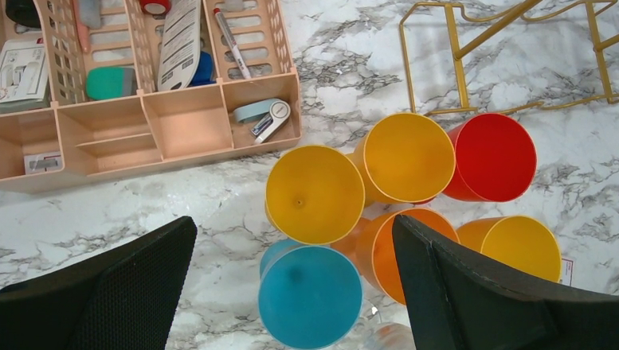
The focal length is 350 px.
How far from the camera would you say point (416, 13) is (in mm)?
516

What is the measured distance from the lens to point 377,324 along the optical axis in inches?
17.31

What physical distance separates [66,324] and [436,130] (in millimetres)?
304

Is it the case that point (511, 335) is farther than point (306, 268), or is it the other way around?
point (306, 268)

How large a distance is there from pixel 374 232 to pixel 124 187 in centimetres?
30.8

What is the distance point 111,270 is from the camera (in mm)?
86

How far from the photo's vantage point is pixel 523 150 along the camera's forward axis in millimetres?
327

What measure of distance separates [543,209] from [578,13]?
0.338 meters

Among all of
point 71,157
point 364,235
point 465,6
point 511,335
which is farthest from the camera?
point 465,6

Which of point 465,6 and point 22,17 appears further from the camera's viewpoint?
point 465,6

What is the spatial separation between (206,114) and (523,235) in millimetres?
367

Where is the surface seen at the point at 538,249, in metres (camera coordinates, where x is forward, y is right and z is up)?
(0.325, 0.219, -0.071)

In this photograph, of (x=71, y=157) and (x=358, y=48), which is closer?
(x=71, y=157)

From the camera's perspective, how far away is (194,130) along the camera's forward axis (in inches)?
16.29

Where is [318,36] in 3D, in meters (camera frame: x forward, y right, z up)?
(0.485, 0.012, 0.195)

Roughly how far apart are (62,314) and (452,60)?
55.4cm

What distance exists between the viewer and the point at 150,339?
0.106m

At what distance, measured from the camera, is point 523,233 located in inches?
13.04

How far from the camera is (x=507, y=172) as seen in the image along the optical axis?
338 millimetres

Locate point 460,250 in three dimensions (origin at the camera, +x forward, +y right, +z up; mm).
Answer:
(100, 44, -22)

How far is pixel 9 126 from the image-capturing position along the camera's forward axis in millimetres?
348

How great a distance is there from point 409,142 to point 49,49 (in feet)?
1.226

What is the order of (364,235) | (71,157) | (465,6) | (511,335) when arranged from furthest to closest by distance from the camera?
1. (465,6)
2. (71,157)
3. (364,235)
4. (511,335)
